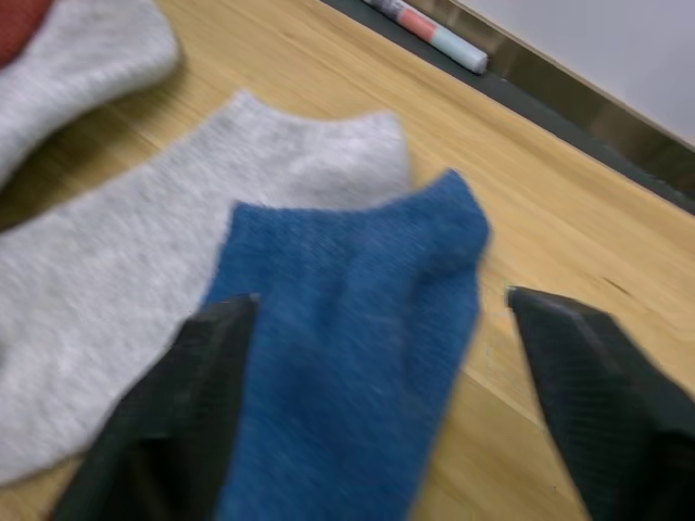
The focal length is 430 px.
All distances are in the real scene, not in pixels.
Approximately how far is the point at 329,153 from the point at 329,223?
3.0 cm

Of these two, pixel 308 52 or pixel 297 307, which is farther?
pixel 308 52

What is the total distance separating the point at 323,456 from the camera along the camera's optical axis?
110 mm

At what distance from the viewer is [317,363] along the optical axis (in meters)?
0.118

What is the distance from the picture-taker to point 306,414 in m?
0.113

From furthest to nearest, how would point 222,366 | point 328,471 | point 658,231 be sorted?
point 658,231 → point 328,471 → point 222,366

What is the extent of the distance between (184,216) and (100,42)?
87 millimetres

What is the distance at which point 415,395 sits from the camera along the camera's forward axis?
0.121 metres

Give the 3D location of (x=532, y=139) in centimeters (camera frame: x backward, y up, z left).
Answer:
(-16.8, 4.7, -7.4)

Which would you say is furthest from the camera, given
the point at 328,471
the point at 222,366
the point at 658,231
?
the point at 658,231

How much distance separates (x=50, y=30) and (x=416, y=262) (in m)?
0.178

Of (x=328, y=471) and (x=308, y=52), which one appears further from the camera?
(x=308, y=52)

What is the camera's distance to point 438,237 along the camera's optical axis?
0.459 ft

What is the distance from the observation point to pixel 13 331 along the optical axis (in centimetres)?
12.5

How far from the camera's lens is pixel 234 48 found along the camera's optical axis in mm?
182

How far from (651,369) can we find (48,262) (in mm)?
162

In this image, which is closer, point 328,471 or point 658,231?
point 328,471

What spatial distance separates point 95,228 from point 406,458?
12.3 cm

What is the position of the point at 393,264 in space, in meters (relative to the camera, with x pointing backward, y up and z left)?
(-0.133, -0.002, -0.014)

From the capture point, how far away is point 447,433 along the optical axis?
0.119 metres

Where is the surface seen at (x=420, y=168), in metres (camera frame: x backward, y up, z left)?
(-0.160, 0.034, -0.027)

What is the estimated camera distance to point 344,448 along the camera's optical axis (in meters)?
0.111

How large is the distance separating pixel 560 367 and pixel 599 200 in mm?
106
